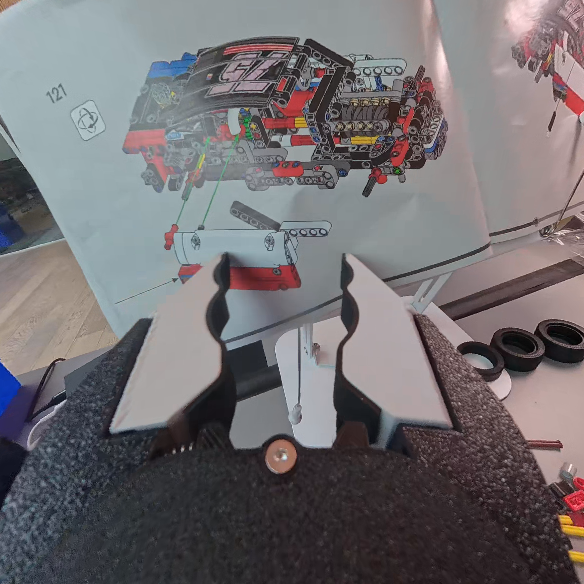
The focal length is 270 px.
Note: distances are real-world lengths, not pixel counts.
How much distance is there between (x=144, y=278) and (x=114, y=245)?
0.03 meters

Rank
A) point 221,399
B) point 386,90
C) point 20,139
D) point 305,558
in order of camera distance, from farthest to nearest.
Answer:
point 20,139
point 386,90
point 221,399
point 305,558

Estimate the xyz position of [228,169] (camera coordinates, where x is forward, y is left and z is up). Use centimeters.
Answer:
(13.4, 3.2, 6.2)

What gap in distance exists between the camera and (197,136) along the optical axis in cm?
13.5

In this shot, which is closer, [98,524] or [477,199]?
[98,524]

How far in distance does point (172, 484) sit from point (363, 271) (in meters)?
0.09

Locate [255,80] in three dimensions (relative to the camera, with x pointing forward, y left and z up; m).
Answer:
(0.132, 0.018, 0.106)

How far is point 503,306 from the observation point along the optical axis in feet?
1.15

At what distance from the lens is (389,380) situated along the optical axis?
2.81 inches

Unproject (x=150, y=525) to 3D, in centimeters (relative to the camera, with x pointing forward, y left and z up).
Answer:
(4.4, 2.3, -3.7)

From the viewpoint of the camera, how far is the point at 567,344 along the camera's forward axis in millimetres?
291

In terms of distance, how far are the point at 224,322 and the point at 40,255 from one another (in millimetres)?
4042

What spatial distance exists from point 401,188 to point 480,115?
8.5cm

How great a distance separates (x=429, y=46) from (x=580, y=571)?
12.74 inches

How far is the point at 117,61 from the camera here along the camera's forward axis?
0.14 meters

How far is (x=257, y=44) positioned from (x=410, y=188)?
10.6 centimetres

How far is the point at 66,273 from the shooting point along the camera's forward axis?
2444 mm

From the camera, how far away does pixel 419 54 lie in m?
0.13

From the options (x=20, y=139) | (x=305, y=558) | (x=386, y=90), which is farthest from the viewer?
(x=20, y=139)

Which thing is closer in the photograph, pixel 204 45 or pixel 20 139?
pixel 204 45

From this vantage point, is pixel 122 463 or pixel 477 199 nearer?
pixel 122 463

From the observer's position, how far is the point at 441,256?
0.14 meters

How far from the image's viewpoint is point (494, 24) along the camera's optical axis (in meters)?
0.15
